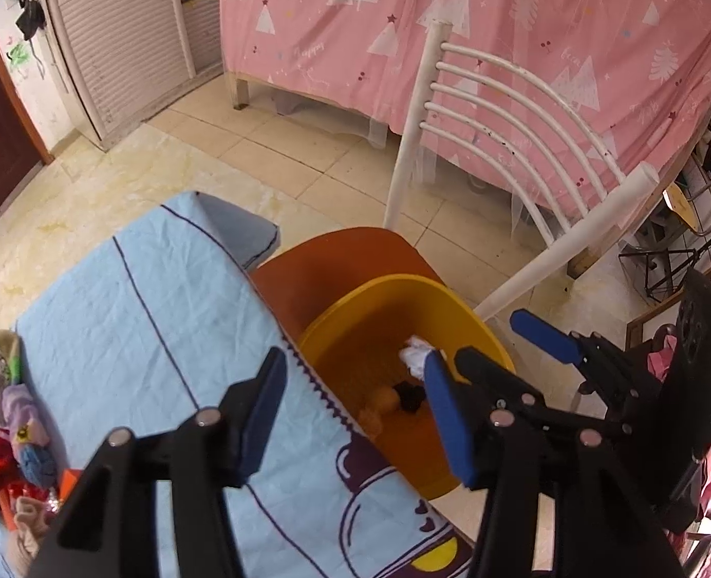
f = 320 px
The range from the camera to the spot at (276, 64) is 114 centimetres.
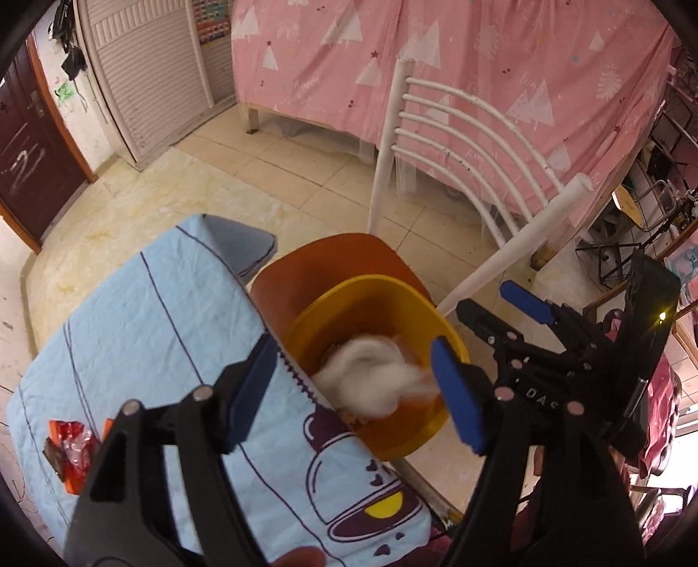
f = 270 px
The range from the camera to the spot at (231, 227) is 35 centimetres.
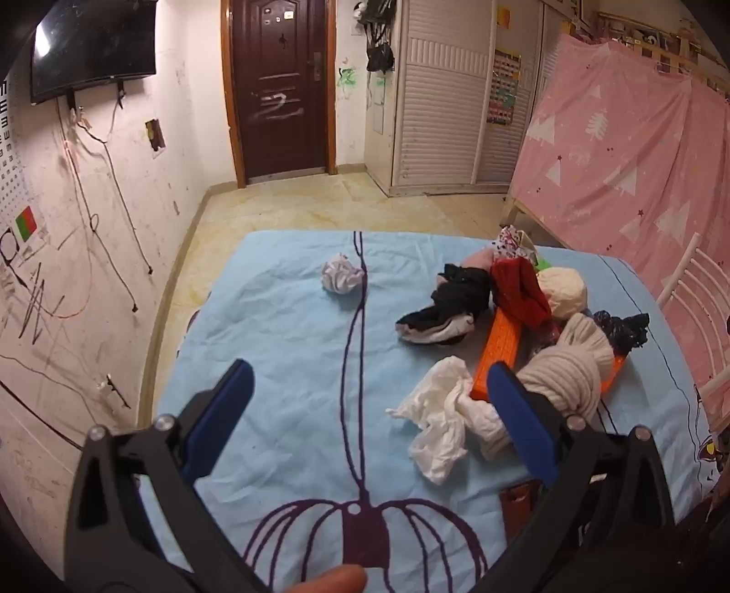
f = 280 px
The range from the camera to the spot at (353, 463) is 14 centimetres.
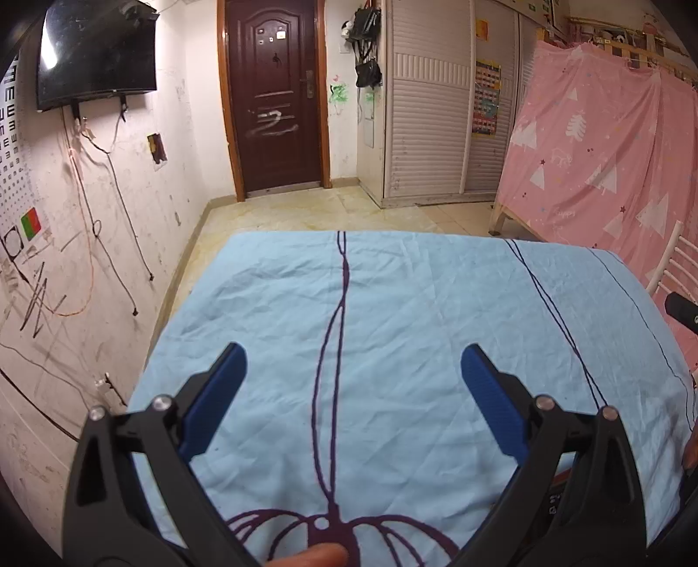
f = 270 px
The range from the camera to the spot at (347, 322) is 20 centimetres.
